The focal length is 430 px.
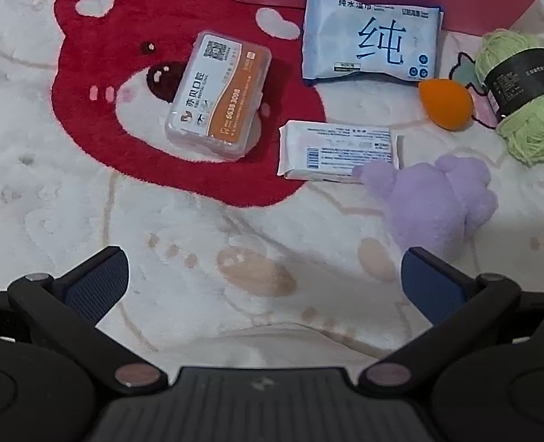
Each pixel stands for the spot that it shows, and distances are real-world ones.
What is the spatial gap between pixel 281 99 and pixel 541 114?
0.215m

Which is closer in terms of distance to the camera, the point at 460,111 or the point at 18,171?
the point at 18,171

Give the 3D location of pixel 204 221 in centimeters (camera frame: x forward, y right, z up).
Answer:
(27.8, -4.4, -0.1)

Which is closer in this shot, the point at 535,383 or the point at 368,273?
the point at 535,383

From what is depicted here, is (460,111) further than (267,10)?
No

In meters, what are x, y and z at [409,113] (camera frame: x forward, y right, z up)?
(0.339, 0.116, 0.087)

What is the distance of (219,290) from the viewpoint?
269 millimetres

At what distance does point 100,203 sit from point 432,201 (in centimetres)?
22.9

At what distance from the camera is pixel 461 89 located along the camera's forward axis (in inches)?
12.38

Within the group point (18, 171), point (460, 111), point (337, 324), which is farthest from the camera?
point (460, 111)

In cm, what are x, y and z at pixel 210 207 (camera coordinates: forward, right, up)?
(28.3, -4.1, 0.9)

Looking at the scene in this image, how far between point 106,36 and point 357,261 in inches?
10.73

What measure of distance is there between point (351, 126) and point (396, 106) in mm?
59

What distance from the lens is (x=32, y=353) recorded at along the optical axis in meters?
0.065

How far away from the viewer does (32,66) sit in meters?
0.308

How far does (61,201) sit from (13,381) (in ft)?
0.826

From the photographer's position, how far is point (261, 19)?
34.4 cm

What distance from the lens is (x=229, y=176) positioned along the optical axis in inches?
12.11

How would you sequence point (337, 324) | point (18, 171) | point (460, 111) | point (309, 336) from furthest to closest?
1. point (460, 111)
2. point (18, 171)
3. point (337, 324)
4. point (309, 336)

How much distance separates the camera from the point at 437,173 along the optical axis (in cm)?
29.1

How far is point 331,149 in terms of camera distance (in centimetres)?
30.2

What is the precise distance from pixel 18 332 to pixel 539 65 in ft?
1.224

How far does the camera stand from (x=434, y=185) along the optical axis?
11.17 inches
